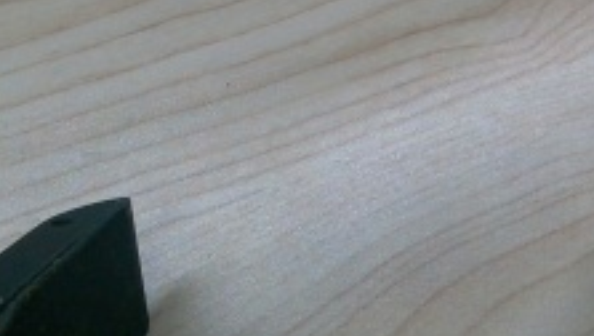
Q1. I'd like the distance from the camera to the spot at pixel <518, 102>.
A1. ~4.9 inches

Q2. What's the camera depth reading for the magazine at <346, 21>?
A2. no magazine in view

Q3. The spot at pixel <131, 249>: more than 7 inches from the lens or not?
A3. no

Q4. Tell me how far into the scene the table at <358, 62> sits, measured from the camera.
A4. ~5.2 inches

